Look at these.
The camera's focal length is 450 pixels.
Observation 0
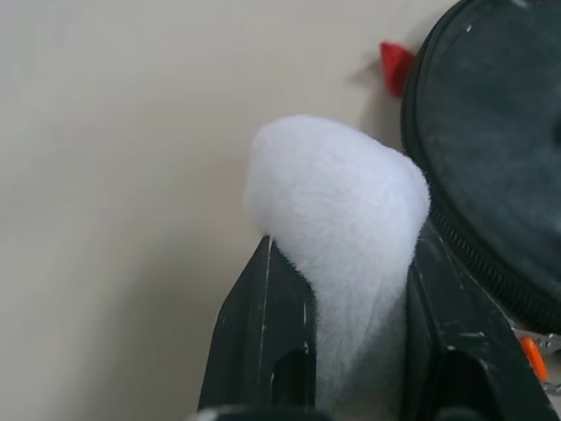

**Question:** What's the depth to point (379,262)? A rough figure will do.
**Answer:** 3 in

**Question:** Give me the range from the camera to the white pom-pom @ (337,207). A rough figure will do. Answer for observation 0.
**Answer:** 3 in

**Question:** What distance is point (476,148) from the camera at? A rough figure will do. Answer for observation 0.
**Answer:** 6 in

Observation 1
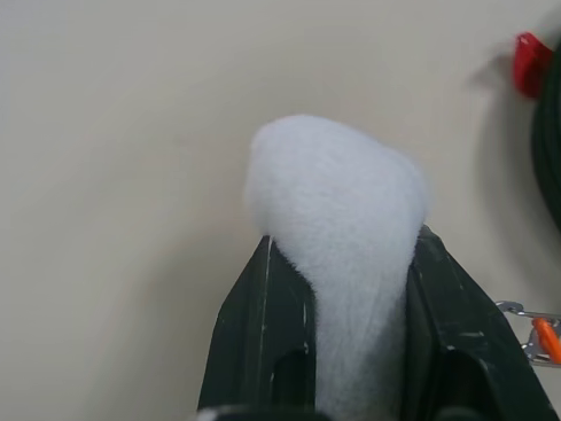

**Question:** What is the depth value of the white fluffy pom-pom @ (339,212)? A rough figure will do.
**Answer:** 3 in

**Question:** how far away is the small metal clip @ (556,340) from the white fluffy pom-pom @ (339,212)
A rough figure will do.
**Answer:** 4 in

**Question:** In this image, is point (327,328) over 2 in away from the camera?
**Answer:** yes

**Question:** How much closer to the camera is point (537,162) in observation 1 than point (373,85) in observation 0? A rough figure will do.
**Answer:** 2 in

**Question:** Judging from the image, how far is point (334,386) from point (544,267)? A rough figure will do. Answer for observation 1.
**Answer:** 4 in

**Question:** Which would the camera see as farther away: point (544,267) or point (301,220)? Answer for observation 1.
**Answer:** point (544,267)

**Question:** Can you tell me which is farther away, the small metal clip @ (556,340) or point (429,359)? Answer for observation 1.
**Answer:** the small metal clip @ (556,340)

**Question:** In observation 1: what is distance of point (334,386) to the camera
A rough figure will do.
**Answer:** 3 in

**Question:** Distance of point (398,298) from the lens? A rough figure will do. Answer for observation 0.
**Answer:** 3 in

